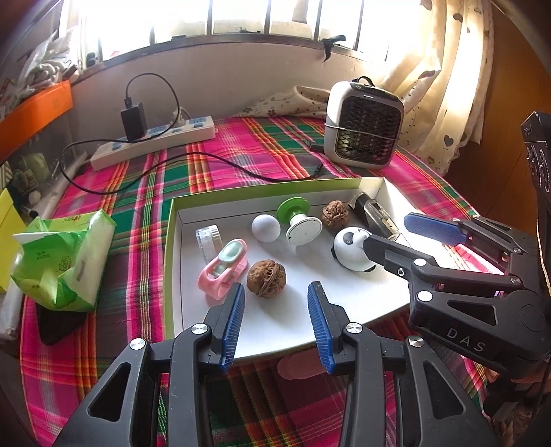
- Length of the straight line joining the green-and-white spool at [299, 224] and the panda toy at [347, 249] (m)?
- about 0.049 m
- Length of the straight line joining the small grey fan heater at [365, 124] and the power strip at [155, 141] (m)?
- about 0.344 m
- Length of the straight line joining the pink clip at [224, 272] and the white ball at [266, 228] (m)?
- about 0.056 m
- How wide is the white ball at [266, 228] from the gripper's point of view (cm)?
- about 2.5 cm
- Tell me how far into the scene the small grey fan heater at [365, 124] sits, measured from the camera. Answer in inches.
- about 10.0 in
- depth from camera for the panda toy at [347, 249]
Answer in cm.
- about 17.7 cm
